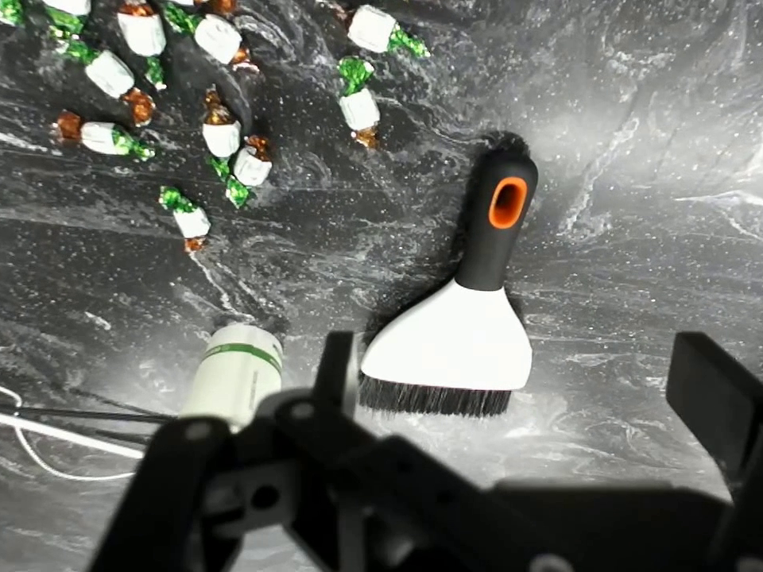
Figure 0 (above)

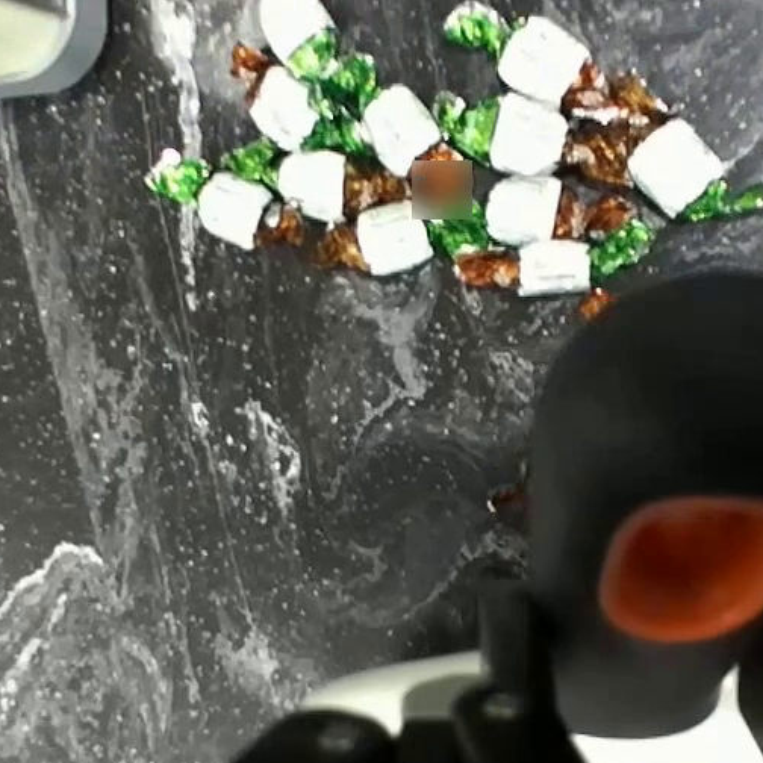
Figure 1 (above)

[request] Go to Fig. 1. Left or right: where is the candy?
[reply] Right.
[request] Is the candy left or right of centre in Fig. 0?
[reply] Left.
